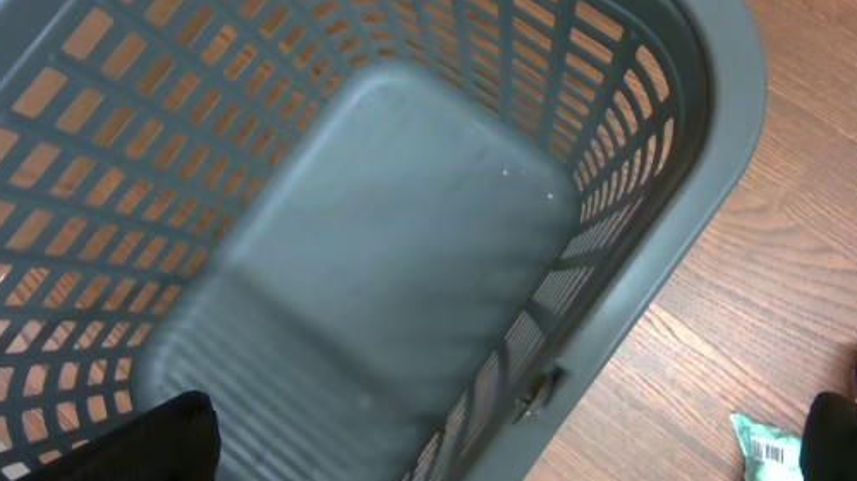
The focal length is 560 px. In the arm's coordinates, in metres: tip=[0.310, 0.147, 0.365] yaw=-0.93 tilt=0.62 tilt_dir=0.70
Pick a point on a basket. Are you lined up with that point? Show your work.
Basket: pixel (354, 141)
Where the gripper would land if it went straight down: (516, 340)
Error right in the image ≈ -0.141 m
Error up in the image ≈ 0.167 m
Image right, in the arm's axes = (cos(yaw), sin(yaw)) = (cos(-0.93), sin(-0.93)) = (0.598, -0.802)
Image up, in the arm's axes = (-sin(yaw), cos(yaw)) = (0.802, 0.598)
Move = error right × image right + error up × image up = -0.141 × (0.598, -0.802) + 0.167 × (0.802, 0.598) = (0.050, 0.213) m
Goal = tip + move = (0.310, 0.147) + (0.050, 0.213) = (0.360, 0.360) m
Distance to move = √(0.050² + 0.213²) = 0.219 m
Lined up (within 0.02 m)? 0.219 ≥ 0.02, so no
